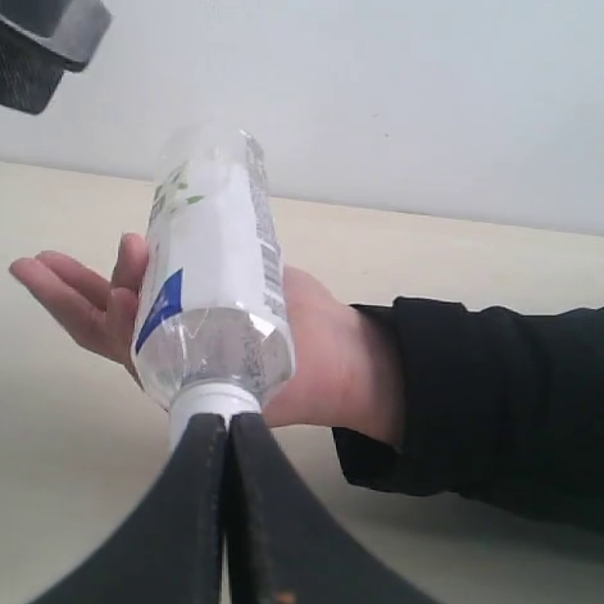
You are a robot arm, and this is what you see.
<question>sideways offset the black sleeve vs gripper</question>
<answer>Right by 121 mm</answer>
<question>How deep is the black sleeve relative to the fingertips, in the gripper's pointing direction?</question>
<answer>125 mm</answer>
